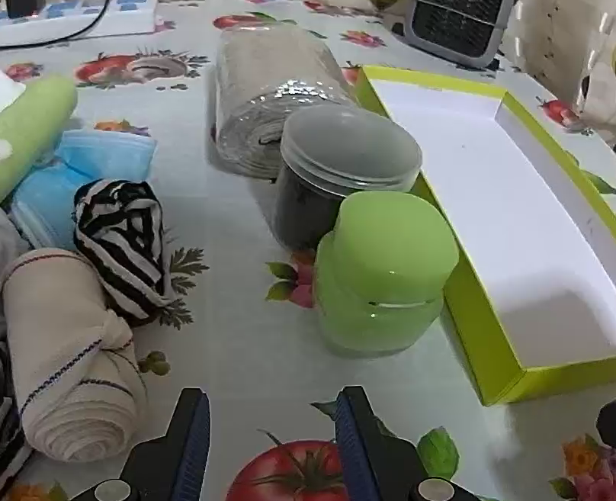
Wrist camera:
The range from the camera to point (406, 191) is 9 inches.
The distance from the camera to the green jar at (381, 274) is 7 inches.
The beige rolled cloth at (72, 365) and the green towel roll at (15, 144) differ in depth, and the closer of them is the beige rolled cloth.
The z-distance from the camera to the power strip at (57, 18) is 16 inches.
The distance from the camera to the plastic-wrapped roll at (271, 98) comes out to 10 inches.
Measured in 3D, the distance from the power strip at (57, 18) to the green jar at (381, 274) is 18 inches.
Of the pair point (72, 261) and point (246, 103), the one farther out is point (246, 103).
